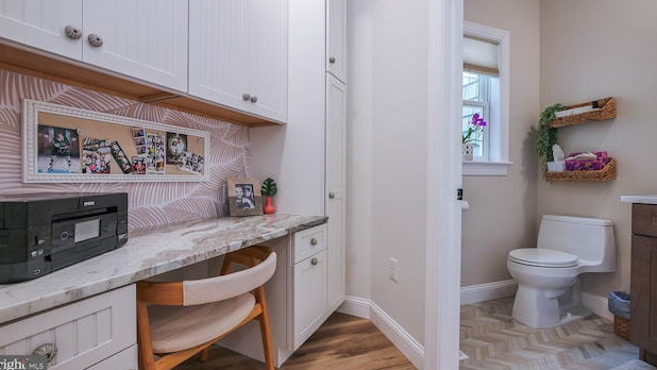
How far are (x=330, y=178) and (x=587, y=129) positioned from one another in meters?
2.12

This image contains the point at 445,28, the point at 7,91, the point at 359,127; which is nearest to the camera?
the point at 7,91

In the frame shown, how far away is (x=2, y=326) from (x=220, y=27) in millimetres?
1263

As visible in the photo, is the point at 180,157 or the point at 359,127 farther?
the point at 359,127

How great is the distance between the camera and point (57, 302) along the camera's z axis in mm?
548

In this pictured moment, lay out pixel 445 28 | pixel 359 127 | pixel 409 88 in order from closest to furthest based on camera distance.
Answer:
pixel 445 28
pixel 409 88
pixel 359 127

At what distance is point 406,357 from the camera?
158cm

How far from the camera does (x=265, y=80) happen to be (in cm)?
157

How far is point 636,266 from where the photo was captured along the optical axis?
1.52 metres

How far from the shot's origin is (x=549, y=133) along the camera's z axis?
7.82 feet

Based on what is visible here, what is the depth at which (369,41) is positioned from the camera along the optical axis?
203cm

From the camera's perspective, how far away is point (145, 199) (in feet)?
4.21

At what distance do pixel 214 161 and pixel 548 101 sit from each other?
2791mm

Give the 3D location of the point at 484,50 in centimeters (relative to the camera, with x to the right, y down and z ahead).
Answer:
(134, -116, 240)

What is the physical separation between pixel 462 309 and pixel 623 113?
183cm

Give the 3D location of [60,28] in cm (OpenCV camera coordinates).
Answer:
(-75, -44, 76)

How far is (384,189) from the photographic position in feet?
6.12

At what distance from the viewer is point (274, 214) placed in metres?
1.75

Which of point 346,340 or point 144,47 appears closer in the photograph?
point 144,47

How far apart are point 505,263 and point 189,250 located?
2.57 m

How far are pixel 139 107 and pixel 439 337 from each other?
5.80ft

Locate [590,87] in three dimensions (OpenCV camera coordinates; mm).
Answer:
(2044, -760, 2185)

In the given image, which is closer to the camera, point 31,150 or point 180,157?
point 31,150
